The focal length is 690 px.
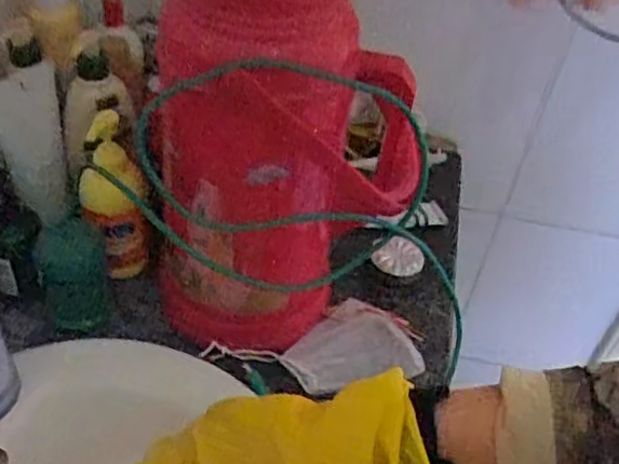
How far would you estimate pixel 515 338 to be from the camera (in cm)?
111.1

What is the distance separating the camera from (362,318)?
662 mm

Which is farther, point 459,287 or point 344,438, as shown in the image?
point 459,287

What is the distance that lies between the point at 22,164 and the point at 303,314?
28.6 cm

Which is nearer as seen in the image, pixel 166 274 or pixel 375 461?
pixel 375 461

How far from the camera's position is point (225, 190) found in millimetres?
523

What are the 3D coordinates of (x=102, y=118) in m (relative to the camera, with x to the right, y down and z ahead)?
(-0.174, -0.096, 0.574)

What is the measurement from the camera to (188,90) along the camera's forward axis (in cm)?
47.5

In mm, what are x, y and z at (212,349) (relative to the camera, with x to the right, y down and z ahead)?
(-87, 104, 613)

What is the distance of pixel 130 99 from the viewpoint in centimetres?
68.4

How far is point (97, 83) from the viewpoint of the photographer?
0.659 m

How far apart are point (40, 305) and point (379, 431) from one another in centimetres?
37.8

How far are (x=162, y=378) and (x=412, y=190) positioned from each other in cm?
27.0

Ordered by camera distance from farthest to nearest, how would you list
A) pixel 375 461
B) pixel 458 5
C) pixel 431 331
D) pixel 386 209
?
pixel 458 5 > pixel 431 331 > pixel 386 209 > pixel 375 461

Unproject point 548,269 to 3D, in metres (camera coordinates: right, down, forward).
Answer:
(0.343, 0.054, 1.010)

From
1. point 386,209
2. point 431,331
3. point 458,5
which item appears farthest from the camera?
point 458,5

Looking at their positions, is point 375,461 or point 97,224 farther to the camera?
point 97,224

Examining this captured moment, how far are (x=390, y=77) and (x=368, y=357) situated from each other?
25.9cm

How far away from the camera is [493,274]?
103.7 centimetres

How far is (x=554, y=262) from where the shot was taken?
3.284ft

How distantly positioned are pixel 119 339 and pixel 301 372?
166 mm

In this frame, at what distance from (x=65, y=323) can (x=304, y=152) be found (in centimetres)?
29.7

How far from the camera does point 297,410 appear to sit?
39.0 centimetres
